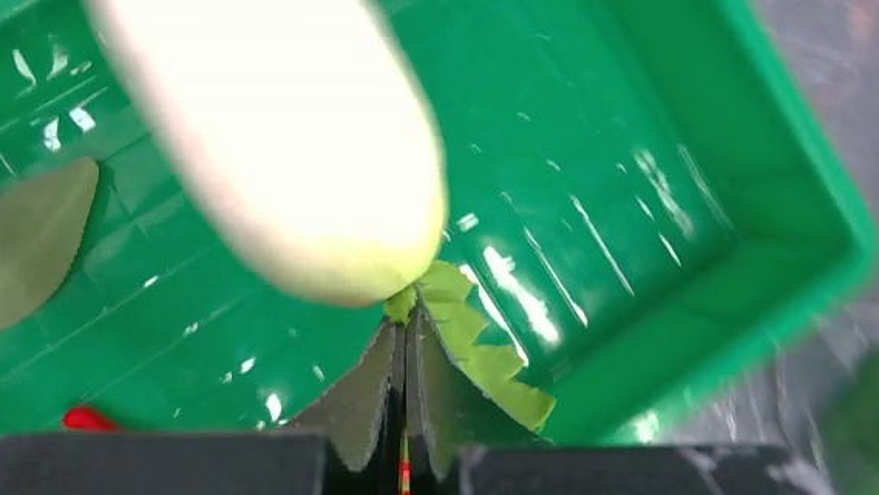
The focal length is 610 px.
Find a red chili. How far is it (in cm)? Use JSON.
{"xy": [81, 418], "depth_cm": 23.9}
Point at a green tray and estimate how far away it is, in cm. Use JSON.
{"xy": [660, 217], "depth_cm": 27.9}
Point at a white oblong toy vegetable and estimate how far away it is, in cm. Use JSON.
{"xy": [258, 58], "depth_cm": 13.0}
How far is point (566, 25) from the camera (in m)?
0.273
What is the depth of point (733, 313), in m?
0.244
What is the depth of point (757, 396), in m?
0.290
